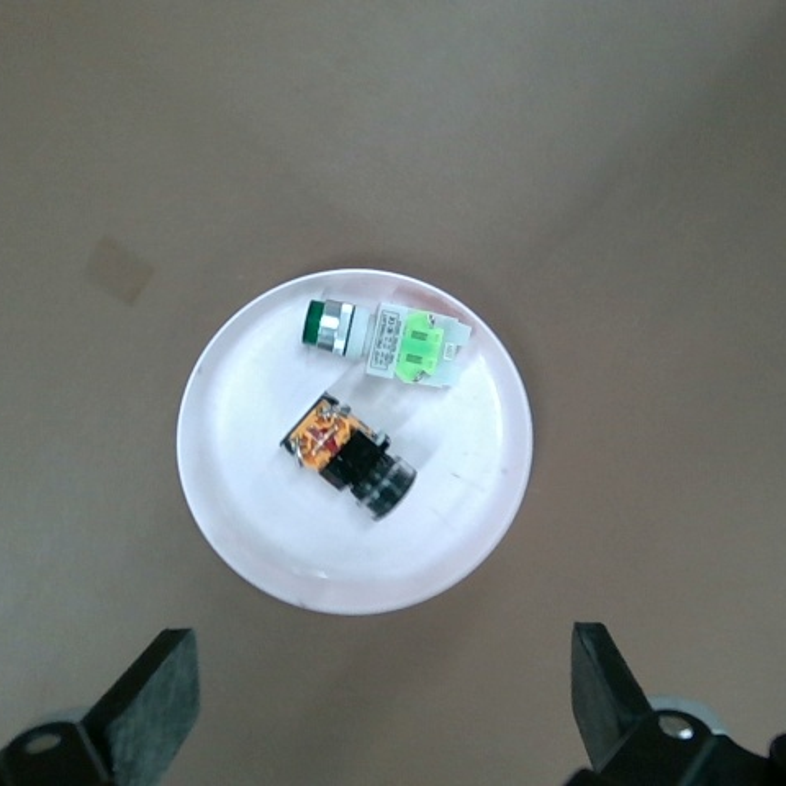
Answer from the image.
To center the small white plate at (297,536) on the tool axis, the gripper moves 62 millimeters to the left and 29 millimeters down.
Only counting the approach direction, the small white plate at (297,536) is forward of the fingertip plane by 185 millimeters.
